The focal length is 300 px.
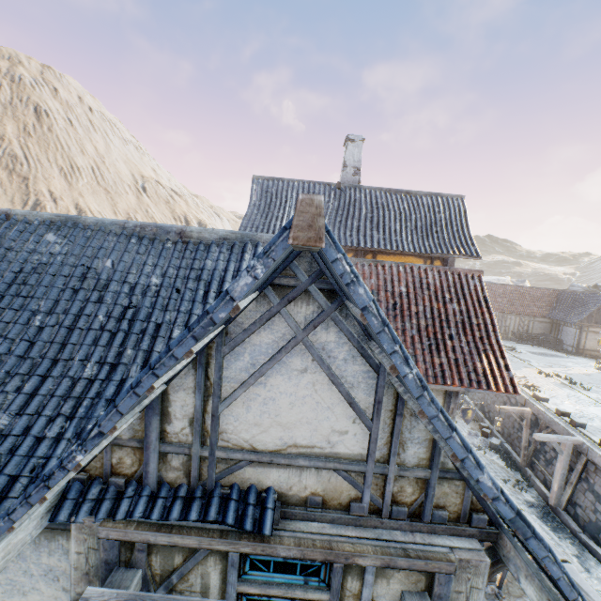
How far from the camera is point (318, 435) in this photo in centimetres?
303

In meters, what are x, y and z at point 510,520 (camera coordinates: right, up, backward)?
(1.58, -1.65, -2.26)

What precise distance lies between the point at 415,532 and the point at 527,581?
3.07 feet

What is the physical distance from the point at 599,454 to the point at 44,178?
72.8 metres

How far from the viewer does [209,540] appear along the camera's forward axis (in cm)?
284

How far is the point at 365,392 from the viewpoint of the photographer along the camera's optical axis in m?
2.97

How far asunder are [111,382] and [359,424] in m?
3.03

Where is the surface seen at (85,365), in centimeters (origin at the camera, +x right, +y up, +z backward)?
(-276, -84, -386)

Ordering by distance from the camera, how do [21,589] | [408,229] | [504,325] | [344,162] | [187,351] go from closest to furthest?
1. [187,351]
2. [21,589]
3. [408,229]
4. [344,162]
5. [504,325]

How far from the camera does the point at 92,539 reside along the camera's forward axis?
292cm

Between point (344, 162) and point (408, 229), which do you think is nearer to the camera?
point (408, 229)

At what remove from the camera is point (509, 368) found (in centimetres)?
784

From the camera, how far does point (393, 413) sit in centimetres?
299

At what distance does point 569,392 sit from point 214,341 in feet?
76.5

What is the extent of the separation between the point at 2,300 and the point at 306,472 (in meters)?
4.83

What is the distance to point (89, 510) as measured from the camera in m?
2.96

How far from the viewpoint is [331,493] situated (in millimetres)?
3105

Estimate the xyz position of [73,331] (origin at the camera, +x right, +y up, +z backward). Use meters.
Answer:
(-3.04, -0.41, -4.03)

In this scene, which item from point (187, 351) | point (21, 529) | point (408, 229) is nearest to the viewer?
point (187, 351)

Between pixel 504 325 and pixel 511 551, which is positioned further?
pixel 504 325

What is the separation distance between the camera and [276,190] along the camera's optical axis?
1417cm

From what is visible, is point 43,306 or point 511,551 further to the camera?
point 43,306

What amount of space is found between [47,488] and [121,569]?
52.7 inches
